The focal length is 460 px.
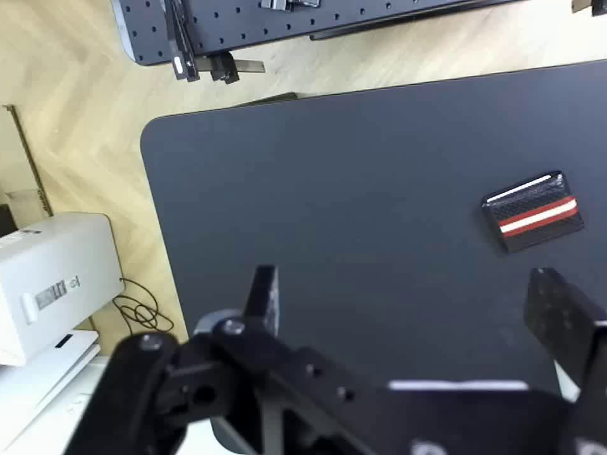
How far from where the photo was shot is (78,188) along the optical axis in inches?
71.36

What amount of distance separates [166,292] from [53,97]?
2.713 feet

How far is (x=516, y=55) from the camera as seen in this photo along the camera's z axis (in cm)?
117.8

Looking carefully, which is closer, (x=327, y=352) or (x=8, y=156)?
(x=327, y=352)

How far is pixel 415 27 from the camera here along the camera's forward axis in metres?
1.23

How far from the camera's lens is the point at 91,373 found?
6.478 feet

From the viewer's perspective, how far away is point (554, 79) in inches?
22.91

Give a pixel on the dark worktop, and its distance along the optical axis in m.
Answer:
(353, 221), 0.724 m

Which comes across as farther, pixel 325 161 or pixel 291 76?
pixel 291 76

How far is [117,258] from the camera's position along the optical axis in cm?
188.0

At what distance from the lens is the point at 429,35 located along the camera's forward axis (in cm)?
123.2

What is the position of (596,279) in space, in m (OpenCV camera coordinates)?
(0.417, 0.073, 0.649)

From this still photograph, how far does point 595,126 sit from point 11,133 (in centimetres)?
192.0

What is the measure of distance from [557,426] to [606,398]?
0.034ft

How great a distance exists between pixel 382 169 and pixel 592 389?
0.61 metres

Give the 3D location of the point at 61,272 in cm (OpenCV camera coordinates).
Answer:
(-82.5, 15.2, 161.1)

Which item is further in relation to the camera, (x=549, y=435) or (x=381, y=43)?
(x=381, y=43)

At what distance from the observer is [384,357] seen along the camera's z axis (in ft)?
2.60
